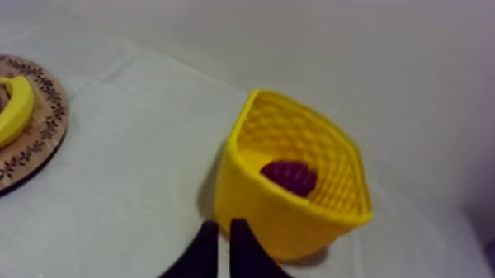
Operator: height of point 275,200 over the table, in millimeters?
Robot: 93
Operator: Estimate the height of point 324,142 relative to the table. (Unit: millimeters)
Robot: 74
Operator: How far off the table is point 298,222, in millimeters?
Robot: 81
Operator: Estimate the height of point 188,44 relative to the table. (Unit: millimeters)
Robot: 39
